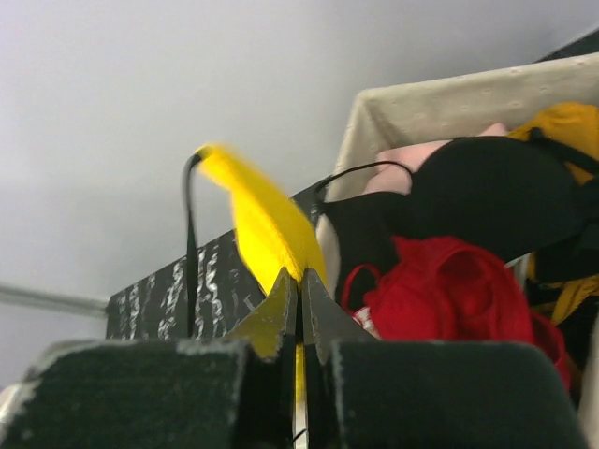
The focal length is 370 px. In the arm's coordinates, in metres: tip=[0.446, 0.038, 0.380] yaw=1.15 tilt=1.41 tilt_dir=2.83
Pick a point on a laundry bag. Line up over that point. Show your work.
Laundry bag: at (440, 109)
Going straight down, the gripper lands at: (298, 276)
Gap right in the image ≈ 0.040 m
Gap up in the image ≈ 0.243 m
Image right, in the arm's axes = (cos(yaw), sin(yaw)) = (cos(1.15), sin(1.15)) = (0.408, 0.913)
Image up, in the arm's axes = (-sin(yaw), cos(yaw)) = (-0.913, 0.408)
Move = gap right · image right + gap up · image up = 0.040 · (0.408, 0.913) + 0.243 · (-0.913, 0.408) = (-0.206, 0.136) m
Target = tip + move = (0.446, 0.038) + (-0.206, 0.136) = (0.240, 0.174) m
Length of the move = √((-0.206)² + 0.136²) = 0.247 m
Lined up to begin with (within 0.02 m)? 0.247 ≥ 0.02, so no
